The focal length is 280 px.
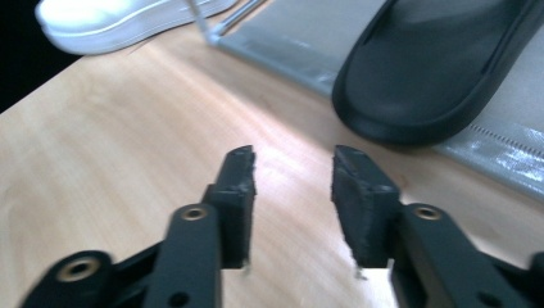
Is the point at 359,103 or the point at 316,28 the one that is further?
the point at 316,28

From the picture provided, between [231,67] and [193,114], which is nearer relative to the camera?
[193,114]

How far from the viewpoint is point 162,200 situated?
215 millimetres

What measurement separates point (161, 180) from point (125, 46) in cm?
23.0

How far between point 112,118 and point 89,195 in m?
0.088

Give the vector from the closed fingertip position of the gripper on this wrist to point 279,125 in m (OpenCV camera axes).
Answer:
(-0.002, -0.030, 0.114)

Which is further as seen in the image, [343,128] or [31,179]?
[31,179]

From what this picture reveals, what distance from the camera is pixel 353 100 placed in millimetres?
174

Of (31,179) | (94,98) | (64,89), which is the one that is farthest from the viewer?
(64,89)

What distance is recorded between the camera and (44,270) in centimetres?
20.7

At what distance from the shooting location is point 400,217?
7.1 centimetres

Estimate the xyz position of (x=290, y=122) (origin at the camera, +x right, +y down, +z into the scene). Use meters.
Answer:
(0.016, -0.025, 0.225)

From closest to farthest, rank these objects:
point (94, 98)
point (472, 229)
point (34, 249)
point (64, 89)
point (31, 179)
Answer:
1. point (472, 229)
2. point (34, 249)
3. point (31, 179)
4. point (94, 98)
5. point (64, 89)

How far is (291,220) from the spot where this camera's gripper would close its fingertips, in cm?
7.8

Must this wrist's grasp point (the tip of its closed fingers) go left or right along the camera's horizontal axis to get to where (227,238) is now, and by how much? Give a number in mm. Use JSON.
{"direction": "left", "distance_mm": 21}

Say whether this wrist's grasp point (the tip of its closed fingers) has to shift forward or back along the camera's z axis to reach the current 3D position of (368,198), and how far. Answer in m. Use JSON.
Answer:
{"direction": "back", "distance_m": 0.040}

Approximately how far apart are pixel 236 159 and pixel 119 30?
0.343 meters

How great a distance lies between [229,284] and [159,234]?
0.216 ft

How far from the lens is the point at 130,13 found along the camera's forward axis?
1.098 ft

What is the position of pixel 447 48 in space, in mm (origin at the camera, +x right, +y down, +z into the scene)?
(115, -69, 181)

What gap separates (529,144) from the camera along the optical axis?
6.49 inches

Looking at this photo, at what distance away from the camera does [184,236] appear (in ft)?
0.205

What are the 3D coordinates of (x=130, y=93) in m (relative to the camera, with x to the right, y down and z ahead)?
(-0.154, -0.066, 0.303)

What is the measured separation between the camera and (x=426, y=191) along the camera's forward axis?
0.556 ft

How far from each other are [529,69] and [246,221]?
232mm

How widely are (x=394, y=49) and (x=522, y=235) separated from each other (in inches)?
5.22

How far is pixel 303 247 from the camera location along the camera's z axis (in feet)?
0.558
